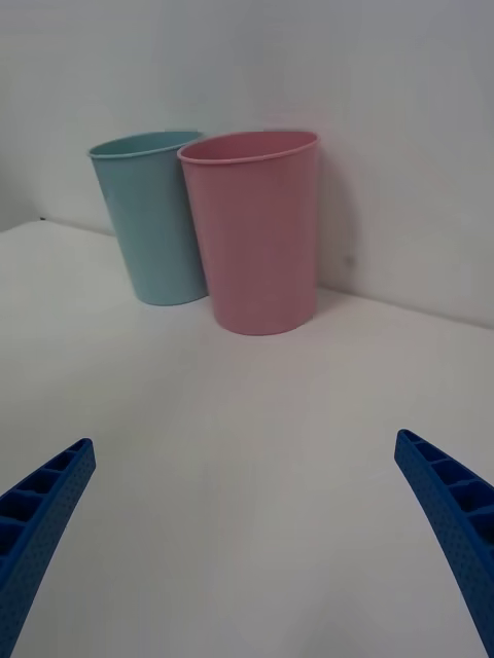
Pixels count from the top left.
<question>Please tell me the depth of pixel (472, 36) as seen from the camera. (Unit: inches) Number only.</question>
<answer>14.4</answer>
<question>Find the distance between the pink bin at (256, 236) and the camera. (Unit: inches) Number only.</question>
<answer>17.7</answer>
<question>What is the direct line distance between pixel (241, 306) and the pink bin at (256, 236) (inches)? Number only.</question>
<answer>3.8</answer>
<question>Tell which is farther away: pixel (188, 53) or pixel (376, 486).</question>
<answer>pixel (188, 53)</answer>
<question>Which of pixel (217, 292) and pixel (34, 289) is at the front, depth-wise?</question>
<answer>pixel (217, 292)</answer>
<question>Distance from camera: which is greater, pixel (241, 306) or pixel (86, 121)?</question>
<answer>pixel (86, 121)</answer>
